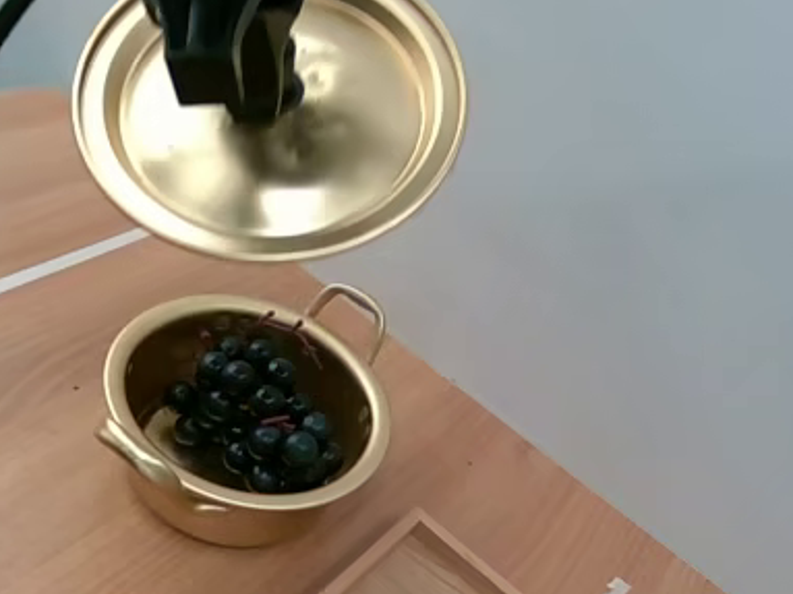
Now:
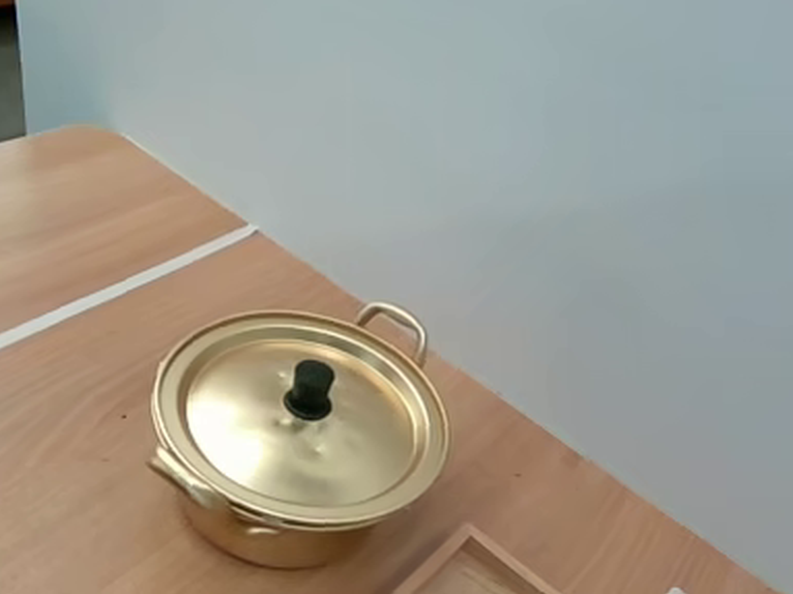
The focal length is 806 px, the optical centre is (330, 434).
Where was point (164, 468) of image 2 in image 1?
[114, 441]
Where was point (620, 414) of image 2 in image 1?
[572, 406]
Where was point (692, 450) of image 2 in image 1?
[640, 444]
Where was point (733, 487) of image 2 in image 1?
[678, 482]
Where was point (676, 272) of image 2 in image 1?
[632, 267]
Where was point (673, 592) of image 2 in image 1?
[615, 582]
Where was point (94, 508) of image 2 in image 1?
[40, 479]
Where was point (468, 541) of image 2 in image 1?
[417, 525]
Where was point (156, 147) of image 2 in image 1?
hidden
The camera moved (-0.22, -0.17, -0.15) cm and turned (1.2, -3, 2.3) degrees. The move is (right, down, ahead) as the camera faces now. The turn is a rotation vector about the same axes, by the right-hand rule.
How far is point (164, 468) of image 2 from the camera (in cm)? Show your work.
Same point in image 1: (114, 441)
Lens distortion: small
Corrected for the turn = (114, 441) rotated by (-1.2, 3, -2.3) degrees = (159, 465)
Parallax in x = 159 - 164 = -5 px, too small to triangulate
Depth by eye ≈ 39.2 cm
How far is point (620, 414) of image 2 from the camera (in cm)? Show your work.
Same point in image 1: (572, 406)
Lens distortion: small
Corrected for the turn = (572, 406) rotated by (-1.2, 3, -2.3) degrees = (618, 412)
Parallax in x = 618 - 620 = -2 px, too small to triangulate
Depth by eye ≈ 56.5 cm
